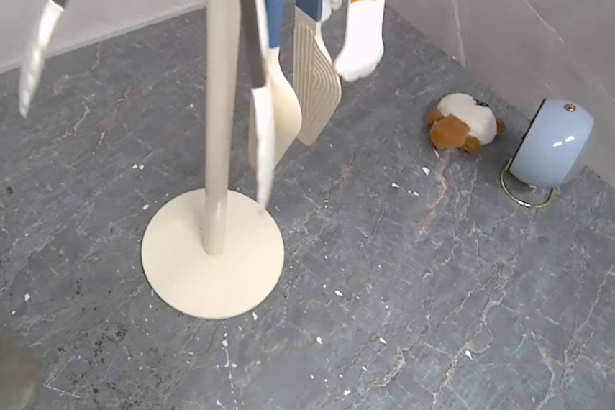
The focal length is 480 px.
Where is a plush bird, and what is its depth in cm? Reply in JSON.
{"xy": [462, 122], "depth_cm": 56.9}
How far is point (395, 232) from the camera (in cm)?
51.1
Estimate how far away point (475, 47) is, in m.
0.713
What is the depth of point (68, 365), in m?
0.407
